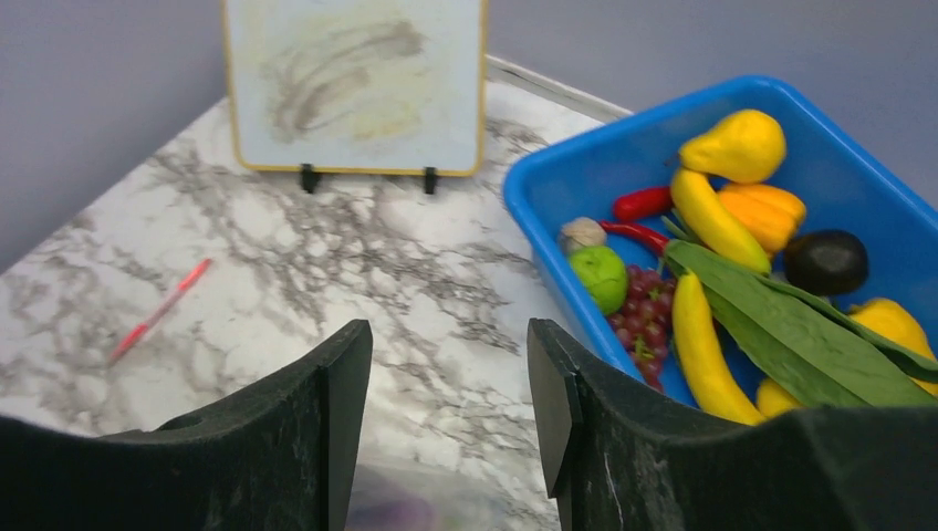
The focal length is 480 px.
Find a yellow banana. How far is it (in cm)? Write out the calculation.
Position in the image: (721, 398)
Opposite edges: (682, 367), (721, 349)
Apparent size = √((721 - 682)² + (367 - 349)²) = 43 px
Real size ≈ 3.7 cm
Depth = focal length × real size / apparent size = 480 × 3.7 / 43 = 41.3 cm
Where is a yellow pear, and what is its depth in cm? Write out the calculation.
Position in the image: (737, 152)
Opposite edges: (716, 122), (754, 181)
Apparent size = √((754 - 716)² + (181 - 122)²) = 70 px
Real size ≈ 6.7 cm
Depth = focal length × real size / apparent size = 480 × 6.7 / 70 = 45.9 cm
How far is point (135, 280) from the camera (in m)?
0.535
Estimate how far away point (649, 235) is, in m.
0.501
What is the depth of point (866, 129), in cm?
48.3
